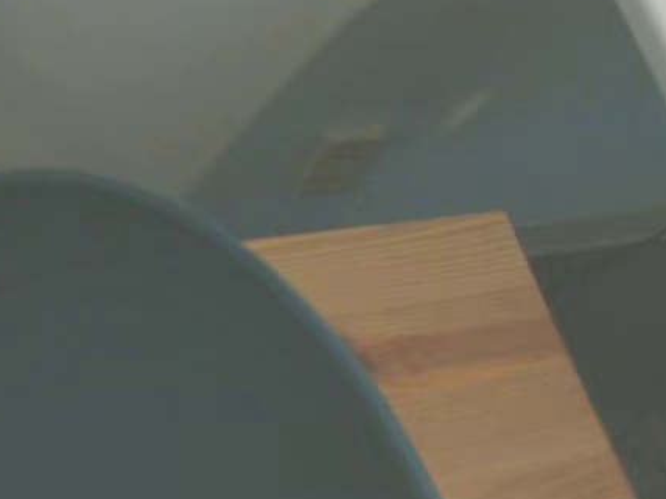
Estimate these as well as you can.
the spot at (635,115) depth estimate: 111.5cm.
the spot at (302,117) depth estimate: 89.1cm.
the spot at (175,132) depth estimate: 84.9cm.
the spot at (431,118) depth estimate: 97.2cm.
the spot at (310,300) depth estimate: 43.3cm.
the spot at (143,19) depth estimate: 69.7cm.
